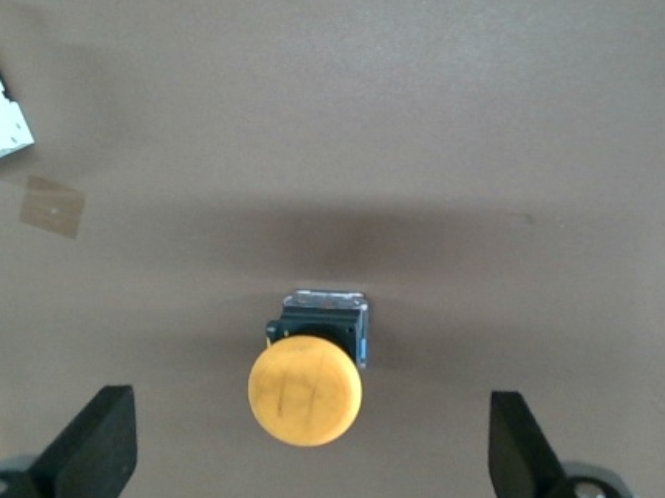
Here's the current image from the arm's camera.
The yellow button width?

3.9 centimetres

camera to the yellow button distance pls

20.5 centimetres

